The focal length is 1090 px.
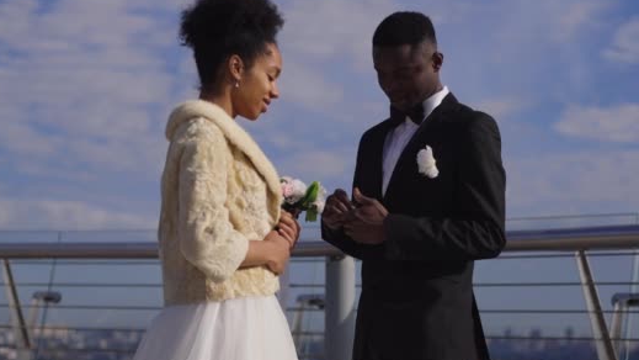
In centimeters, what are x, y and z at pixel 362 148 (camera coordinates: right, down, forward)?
(13, -10, 331)

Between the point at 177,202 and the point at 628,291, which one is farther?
the point at 628,291

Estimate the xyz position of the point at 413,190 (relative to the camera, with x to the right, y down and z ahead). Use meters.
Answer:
(0.26, 0.03, 3.00)

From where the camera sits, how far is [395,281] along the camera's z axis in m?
2.94

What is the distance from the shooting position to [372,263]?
3045mm

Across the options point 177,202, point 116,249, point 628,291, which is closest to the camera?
point 177,202

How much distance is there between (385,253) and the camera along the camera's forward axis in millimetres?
2881

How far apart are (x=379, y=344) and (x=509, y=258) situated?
6.23 feet

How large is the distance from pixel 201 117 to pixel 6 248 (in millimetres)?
3760

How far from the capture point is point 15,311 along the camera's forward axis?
6.20 m

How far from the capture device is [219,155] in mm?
2620

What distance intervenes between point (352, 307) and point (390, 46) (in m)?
1.90

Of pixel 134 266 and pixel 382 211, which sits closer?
pixel 382 211

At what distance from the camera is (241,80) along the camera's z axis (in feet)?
9.17

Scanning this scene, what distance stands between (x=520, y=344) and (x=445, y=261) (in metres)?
1.78

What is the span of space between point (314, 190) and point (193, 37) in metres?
0.56

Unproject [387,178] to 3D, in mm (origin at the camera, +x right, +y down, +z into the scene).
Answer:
(194, -5, 3118)

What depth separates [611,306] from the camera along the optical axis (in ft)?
14.6

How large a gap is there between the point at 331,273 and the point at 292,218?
180cm

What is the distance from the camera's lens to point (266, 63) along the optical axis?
2.82m

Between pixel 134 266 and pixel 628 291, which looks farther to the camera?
pixel 134 266

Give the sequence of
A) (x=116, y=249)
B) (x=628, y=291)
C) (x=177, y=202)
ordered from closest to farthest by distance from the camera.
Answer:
(x=177, y=202), (x=628, y=291), (x=116, y=249)

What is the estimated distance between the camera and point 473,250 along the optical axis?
2.84m
